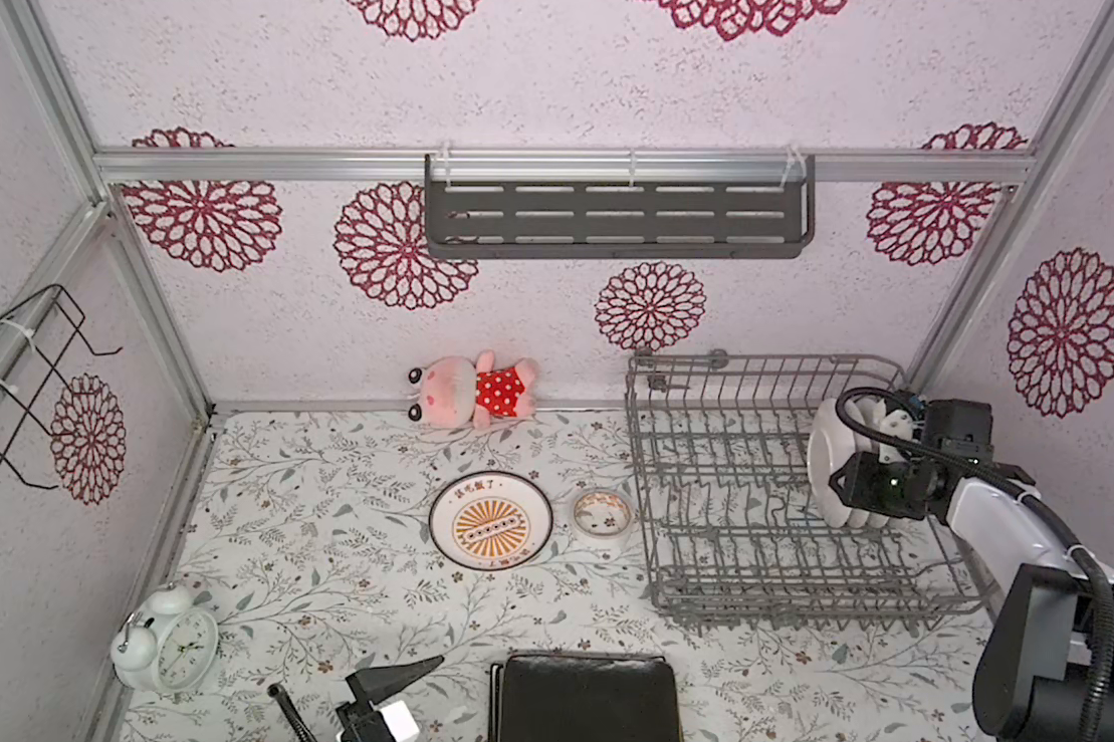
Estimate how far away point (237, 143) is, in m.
0.94
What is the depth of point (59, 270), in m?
0.87
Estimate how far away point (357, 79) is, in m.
0.88
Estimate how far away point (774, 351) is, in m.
1.21
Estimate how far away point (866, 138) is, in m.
0.94
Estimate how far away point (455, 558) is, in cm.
102.8
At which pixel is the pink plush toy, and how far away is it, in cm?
(448, 393), 116.2 cm
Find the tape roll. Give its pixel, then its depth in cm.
(600, 512), 109.9 cm
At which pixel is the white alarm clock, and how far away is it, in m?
(172, 645), 0.871 m
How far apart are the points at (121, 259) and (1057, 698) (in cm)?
114.4
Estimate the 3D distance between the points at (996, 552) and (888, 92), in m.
0.60
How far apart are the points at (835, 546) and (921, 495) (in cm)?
33.9
